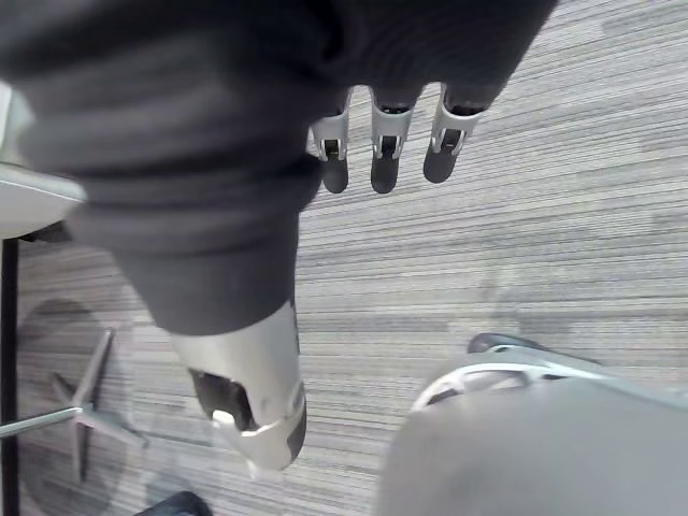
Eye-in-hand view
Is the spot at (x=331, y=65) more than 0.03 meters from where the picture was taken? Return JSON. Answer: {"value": true}
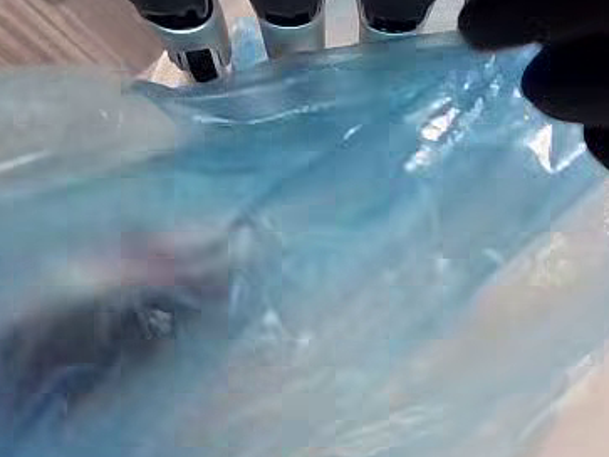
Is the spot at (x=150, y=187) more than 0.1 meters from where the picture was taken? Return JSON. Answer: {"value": true}
